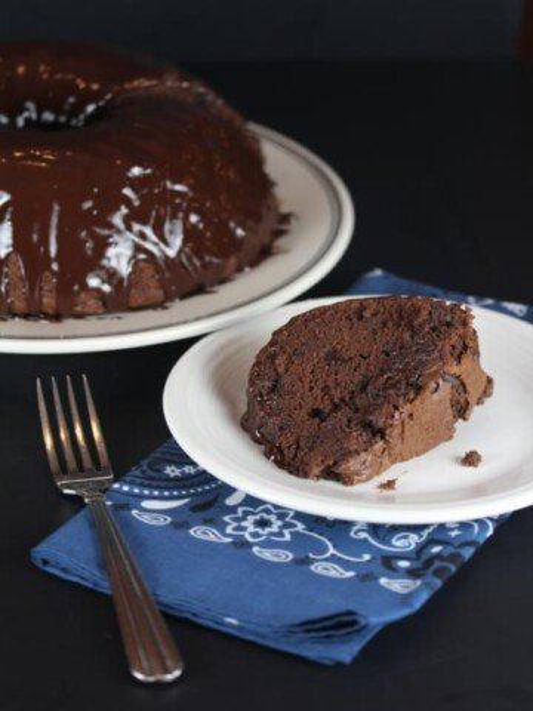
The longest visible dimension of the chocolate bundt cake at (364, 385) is 4 inches.
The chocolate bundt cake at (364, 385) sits 40 inches from the camera.
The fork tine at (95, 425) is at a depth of 41 inches.
